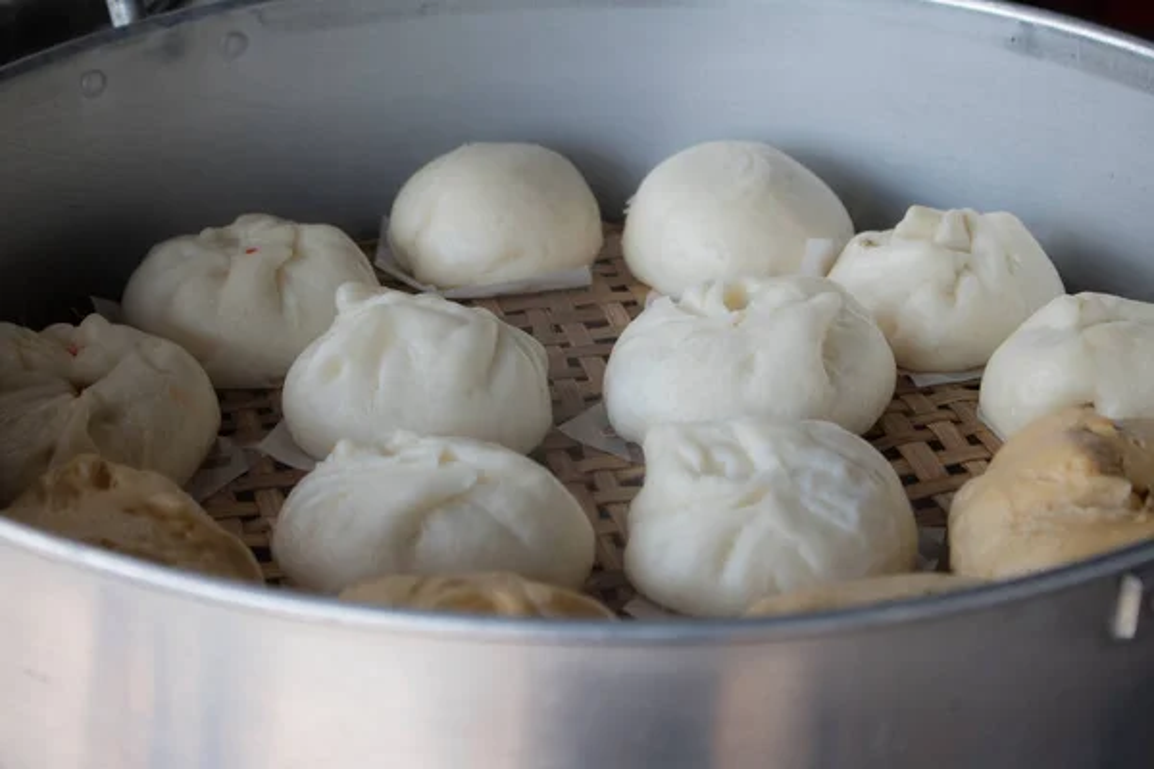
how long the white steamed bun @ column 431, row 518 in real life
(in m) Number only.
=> 0.09
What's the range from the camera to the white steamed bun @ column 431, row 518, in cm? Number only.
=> 66
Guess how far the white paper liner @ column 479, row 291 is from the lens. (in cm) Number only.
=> 83
